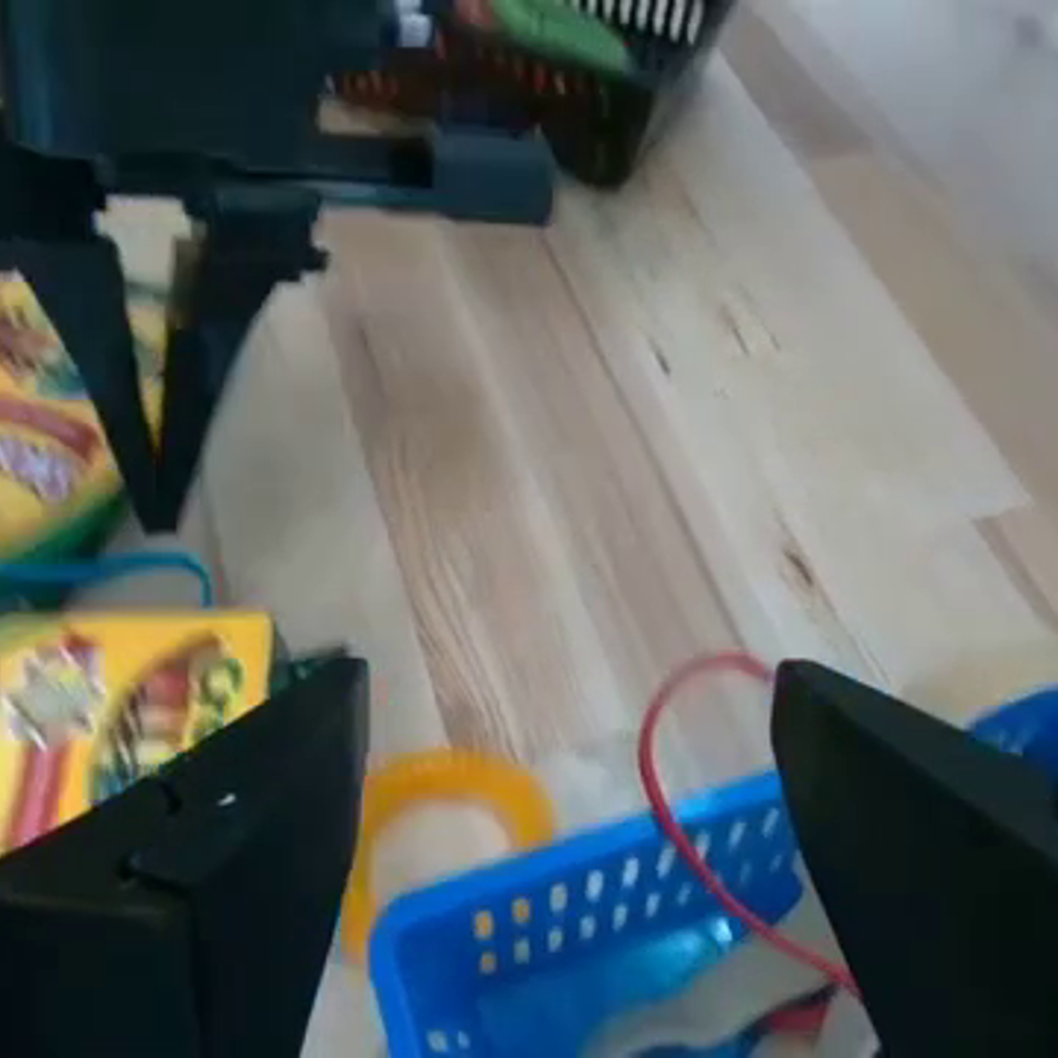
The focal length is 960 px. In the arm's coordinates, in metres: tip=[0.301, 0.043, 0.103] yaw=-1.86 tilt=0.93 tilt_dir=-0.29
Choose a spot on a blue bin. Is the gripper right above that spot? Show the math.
Blue bin: at (653, 900)
Where the gripper would land: (542, 849)
Error right in the image: about 0.025 m
Error up in the image: about -0.002 m
Image right, in the arm's axes = (cos(yaw), sin(yaw)) = (cos(-1.86), sin(-1.86)) = (-0.285, -0.958)
Image up, in the arm's axes = (-sin(yaw), cos(yaw)) = (0.958, -0.285)
Move = error right * image right + error up * image up = 0.025 * (-0.285, -0.958) + (-0.002) * (0.958, -0.285) = (-0.009, -0.023) m
Target = tip + move = (0.301, 0.043) + (-0.009, -0.023) = (0.292, 0.020) m
Length of the move = sqrt((-0.009)^2 + (-0.023)^2) = 0.025 m
Lined up (within 0.02 m)? 0.025 >= 0.02, so no
